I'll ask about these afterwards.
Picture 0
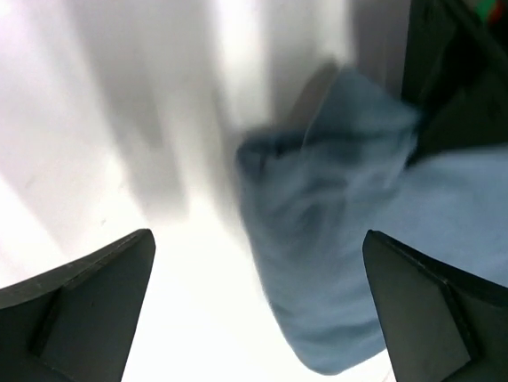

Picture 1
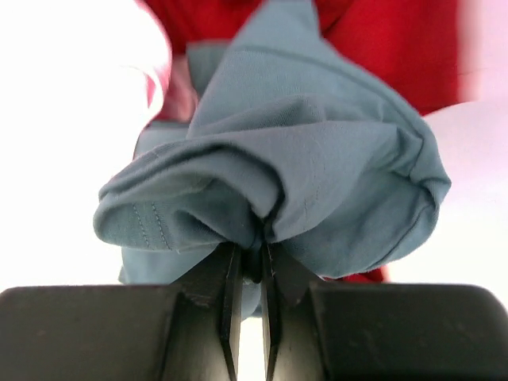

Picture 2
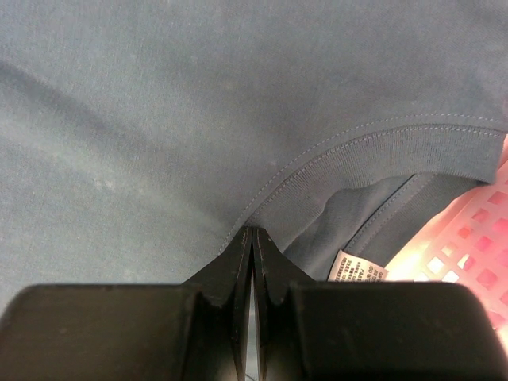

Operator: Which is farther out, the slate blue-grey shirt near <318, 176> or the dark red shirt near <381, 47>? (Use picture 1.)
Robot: the dark red shirt
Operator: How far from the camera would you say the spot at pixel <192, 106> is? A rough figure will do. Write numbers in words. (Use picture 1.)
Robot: twenty-three centimetres
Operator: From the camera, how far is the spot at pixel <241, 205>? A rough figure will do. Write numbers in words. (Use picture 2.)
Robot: fourteen centimetres
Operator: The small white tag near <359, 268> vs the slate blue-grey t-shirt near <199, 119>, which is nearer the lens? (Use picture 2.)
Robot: the slate blue-grey t-shirt
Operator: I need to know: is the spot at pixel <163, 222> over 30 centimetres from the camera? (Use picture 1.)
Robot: no
